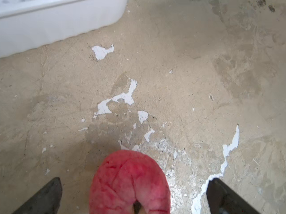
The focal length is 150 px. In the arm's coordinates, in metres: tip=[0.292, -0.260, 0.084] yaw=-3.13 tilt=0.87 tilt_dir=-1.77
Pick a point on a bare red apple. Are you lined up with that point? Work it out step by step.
Bare red apple: at (129, 195)
Spot straight below the gripper: (133, 186)
Offset right in the image ≈ -0.002 m
Offset up in the image ≈ -0.006 m
Image right, in the arm's axes = (cos(yaw), sin(yaw)) = (cos(-3.13), sin(-3.13)) = (-1.000, -0.012)
Image up, in the arm's axes = (-sin(yaw), cos(yaw)) = (0.012, -1.000)
Move = offset right × image right + offset up × image up = -0.002 × (-1.000, -0.012) + (-0.006) × (0.012, -1.000) = (0.002, 0.006) m
Target = tip + move = (0.292, -0.260) + (0.002, 0.006) = (0.294, -0.254) m
Length of the move = √(0.002² + 0.006²) = 0.006 m
Lined up (within 0.02 m)? 0.006 < 0.02, so yes
